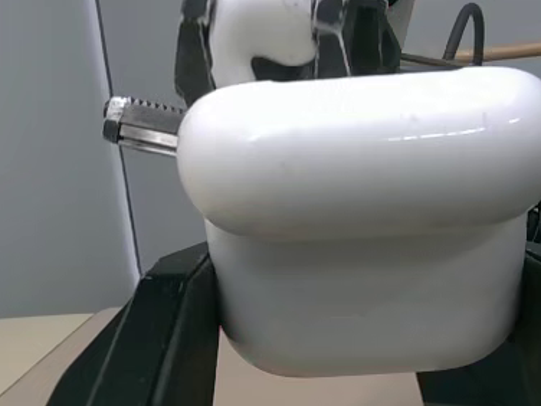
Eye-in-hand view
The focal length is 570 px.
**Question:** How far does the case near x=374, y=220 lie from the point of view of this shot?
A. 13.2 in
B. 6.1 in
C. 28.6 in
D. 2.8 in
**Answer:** D

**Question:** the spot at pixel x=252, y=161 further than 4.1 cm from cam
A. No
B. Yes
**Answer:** B

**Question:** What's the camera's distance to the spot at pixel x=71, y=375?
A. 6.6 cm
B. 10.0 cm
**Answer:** A

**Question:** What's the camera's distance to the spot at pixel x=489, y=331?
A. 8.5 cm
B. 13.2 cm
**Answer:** A

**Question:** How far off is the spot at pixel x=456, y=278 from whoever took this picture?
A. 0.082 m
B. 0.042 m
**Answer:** A

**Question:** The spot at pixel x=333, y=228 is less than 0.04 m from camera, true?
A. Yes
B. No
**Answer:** B

